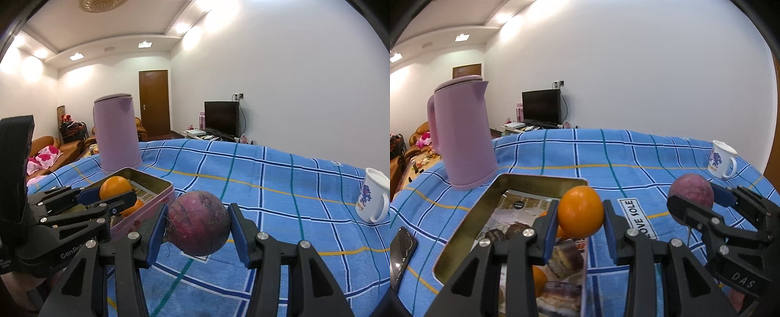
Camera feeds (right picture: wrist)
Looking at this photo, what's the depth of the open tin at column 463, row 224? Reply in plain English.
Somewhere near 5.0 inches.
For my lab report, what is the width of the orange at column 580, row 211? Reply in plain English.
It's about 1.3 inches across.
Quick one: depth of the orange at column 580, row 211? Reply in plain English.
I'd say 3.7 inches.
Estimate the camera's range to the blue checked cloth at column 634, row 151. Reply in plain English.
Estimated at 15.1 inches.
